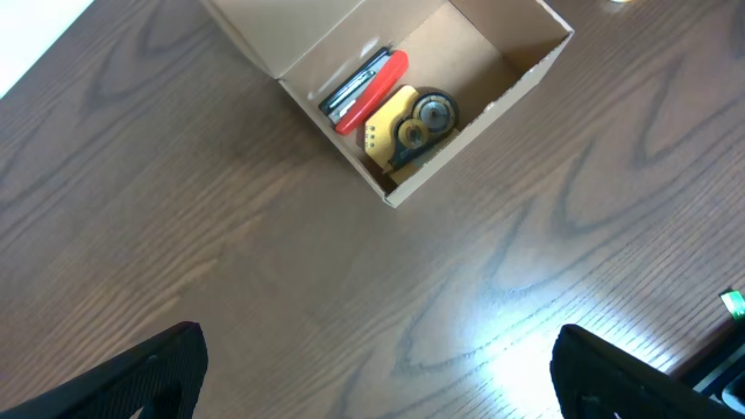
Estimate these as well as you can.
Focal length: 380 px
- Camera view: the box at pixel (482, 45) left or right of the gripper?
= right
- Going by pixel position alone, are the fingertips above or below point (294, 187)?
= below
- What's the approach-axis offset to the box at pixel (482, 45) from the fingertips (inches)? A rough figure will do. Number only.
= 14
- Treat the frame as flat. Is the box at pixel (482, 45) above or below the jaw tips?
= above
